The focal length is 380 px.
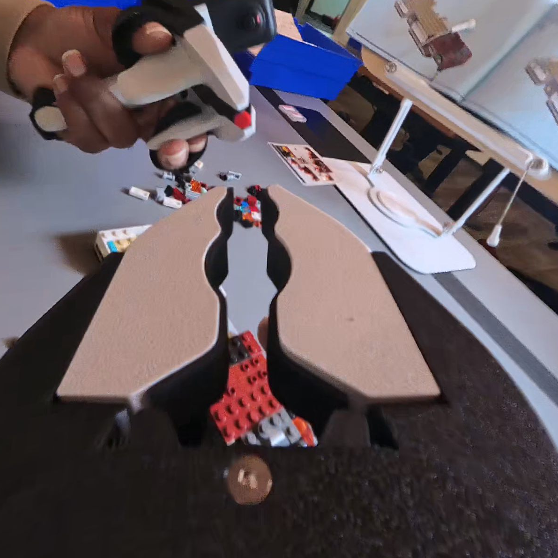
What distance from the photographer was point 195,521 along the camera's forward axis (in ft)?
0.17

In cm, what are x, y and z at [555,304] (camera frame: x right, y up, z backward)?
(142.1, -9.3, -215.8)

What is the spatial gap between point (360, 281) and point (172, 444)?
0.167 feet

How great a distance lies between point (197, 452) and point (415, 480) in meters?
0.03

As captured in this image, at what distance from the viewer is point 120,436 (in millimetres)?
64

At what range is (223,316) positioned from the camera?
80 millimetres

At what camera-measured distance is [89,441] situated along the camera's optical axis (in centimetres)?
6.0

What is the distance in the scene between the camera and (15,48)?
0.21 metres

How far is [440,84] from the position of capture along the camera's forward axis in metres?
0.41

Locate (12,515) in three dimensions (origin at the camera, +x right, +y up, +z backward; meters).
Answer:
(-0.033, -0.028, -0.049)

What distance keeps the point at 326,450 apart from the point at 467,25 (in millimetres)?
497

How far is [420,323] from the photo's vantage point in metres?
0.08

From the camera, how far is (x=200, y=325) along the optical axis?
7.7 centimetres

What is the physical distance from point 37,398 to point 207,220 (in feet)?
0.19

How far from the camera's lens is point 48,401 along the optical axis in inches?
2.52

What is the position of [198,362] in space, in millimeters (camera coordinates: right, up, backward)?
(-15, -14, -72)
